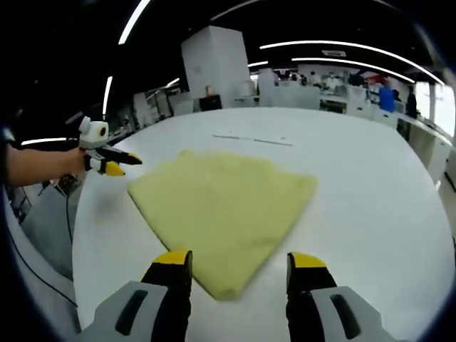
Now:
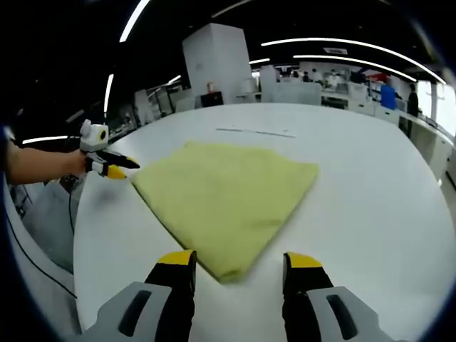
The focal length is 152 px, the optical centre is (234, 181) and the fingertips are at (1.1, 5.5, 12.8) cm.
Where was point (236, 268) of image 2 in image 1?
[231, 286]
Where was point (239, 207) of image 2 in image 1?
[234, 223]
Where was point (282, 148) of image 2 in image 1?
[279, 158]
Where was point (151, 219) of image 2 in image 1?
[146, 231]
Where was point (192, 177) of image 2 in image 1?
[187, 188]
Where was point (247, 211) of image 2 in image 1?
[243, 228]
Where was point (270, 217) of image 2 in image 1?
[266, 235]
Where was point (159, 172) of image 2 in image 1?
[155, 181]
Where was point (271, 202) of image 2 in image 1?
[267, 219]
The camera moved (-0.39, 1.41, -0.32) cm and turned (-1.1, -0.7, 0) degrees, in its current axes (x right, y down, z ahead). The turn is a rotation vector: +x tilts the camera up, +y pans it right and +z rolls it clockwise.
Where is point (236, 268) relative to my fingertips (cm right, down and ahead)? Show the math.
Match in image 1: (231, 286)
Lens distortion: too large to triangulate
Depth by eye ≈ 11.6 cm
Right of the camera ≈ 0.1 cm
Down from the camera ≈ 7.5 cm
Offset = (right, down, depth) − fingertips = (0.1, 7.5, 11.6) − (1.1, 5.5, 12.8) = (-1.0, 2.0, -1.2) cm
Between the fingers? no
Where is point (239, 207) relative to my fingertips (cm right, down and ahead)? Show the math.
Match in image 1: (234, 223)
Lens distortion: small
With the camera's turn undone = (234, 223) rotated by (1.1, 0.7, 0) degrees = (236, 220)
Parallax in y = 220 − 207 = 13 px
Pixels from centre = 220 − 181 = 39 px
Depth = (focal length × move down − pixels from centre × move ahead) ÷ parallax = (152 × 1.41 − 39 × (-0.32)) ÷ 13 = (214.32 − (-12.48)) ÷ 13 = 226.8 ÷ 13 = 17.4 cm
Right of the camera = (x − centre x) × depth ÷ focal length = (239 − 234) × 17.4 ÷ 152 = 0.6 cm
Down from the camera = (y − centre y) × depth ÷ focal length = (207 − 181) × 17.4 ÷ 152 = 3.0 cm
Offset = (right, down, depth) − fingertips = (0.6, 3.0, 17.4) − (1.1, 5.5, 12.8) = (-0.5, -2.5, 4.6) cm
Between the fingers? no
